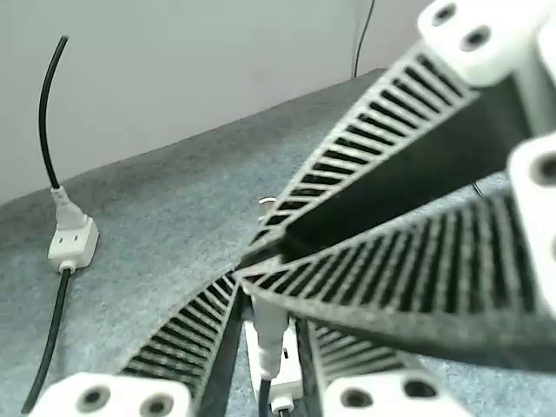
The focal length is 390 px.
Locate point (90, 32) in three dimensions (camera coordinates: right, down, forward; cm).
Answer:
(-19.4, -18.3, 40.8)

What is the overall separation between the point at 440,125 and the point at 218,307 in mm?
69

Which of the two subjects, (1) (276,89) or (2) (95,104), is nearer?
(2) (95,104)

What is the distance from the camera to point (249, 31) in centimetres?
53.1

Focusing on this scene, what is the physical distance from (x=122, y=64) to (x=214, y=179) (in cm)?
16.4

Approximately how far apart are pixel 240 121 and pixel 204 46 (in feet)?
0.400

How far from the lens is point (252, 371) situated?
23.4 cm

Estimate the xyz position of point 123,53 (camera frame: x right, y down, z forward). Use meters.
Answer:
(-0.172, -0.173, 0.438)

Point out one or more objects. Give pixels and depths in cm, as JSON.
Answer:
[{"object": "white plug", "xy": [271, 343], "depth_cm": 12.1}]

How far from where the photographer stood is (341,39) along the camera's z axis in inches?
25.62

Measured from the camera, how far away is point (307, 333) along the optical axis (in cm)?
9.4

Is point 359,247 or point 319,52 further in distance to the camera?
point 319,52

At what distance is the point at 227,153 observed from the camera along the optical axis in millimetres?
497

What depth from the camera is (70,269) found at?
31.6 centimetres

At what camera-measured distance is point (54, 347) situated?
260 millimetres

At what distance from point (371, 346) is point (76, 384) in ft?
0.194

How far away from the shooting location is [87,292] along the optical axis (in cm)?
30.3

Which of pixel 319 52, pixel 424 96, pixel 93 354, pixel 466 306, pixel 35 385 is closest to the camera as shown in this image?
pixel 466 306
